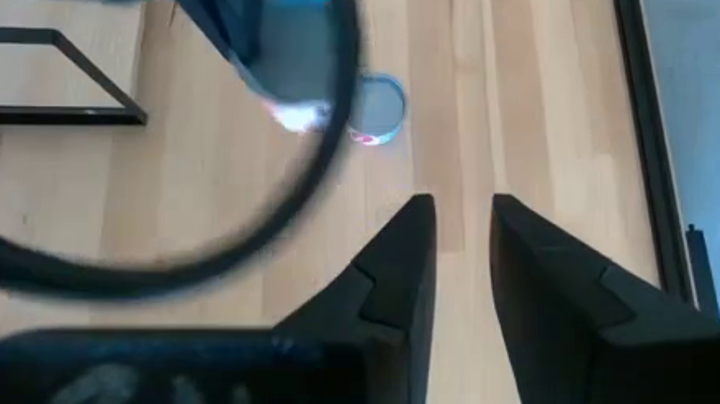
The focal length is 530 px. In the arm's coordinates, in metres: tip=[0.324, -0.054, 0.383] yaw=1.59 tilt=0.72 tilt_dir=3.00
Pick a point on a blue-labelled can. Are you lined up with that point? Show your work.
Blue-labelled can: at (378, 112)
Going straight down, the gripper lands at: (353, 305)
Gap right in the picture ≈ 0.016 m
Gap up in the picture ≈ 0.176 m
Picture right, in the arm's axes = (cos(yaw), sin(yaw)) = (cos(1.59), sin(1.59)) = (-0.019, 1.000)
Picture up, in the arm's axes = (-sin(yaw), cos(yaw)) = (-1.000, -0.019)
Move = gap right × picture right + gap up × picture up = 0.016 × (-0.019, 1.000) + 0.176 × (-1.000, -0.019) = (-0.176, 0.013) m
Goal = tip + move = (0.324, -0.054) + (-0.176, 0.013) = (0.148, -0.041) m
Length of the move = √((-0.176)² + 0.013²) = 0.176 m
Lined up (within 0.02 m)? 0.176 ≥ 0.02, so no
